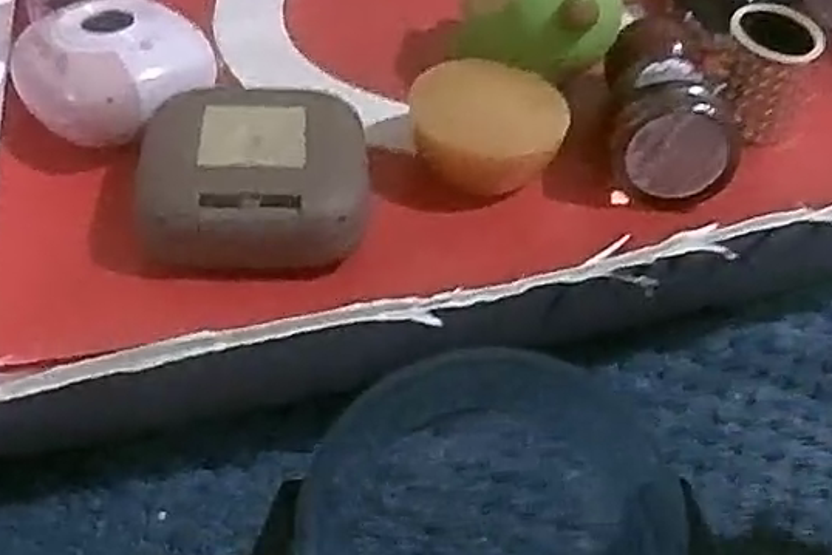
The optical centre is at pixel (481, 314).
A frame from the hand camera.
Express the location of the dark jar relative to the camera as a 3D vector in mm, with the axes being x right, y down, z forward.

(44, -32, 209)

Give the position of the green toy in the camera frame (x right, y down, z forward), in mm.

(16, -62, 222)

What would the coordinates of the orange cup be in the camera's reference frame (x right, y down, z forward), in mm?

(3, -32, 212)

